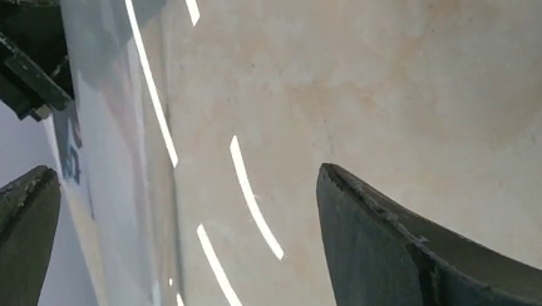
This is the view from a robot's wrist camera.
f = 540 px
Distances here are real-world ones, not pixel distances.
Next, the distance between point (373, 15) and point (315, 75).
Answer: It comes to 4.3cm.
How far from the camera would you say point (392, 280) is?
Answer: About 10.1cm.
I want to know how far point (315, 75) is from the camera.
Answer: Looks like 22.7cm.
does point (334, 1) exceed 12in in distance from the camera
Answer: no
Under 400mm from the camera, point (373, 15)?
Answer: yes
